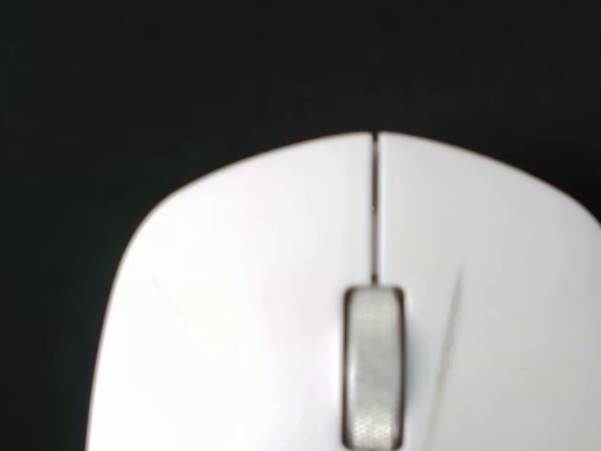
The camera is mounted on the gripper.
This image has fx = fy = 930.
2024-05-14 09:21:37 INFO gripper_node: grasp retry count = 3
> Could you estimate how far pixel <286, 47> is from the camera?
11.3 cm.
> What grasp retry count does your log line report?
The log line reports a grasp retry count of 3.
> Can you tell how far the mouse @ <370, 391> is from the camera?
8.7 cm.
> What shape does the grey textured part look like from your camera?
It looks like an upright, narrow rectangle with rounded corners.
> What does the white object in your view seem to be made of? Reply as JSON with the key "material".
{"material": "plastic"}
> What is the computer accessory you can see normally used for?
It is normally used to move a pointer, click and scroll on a computer.
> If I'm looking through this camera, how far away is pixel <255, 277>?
9.3 cm.
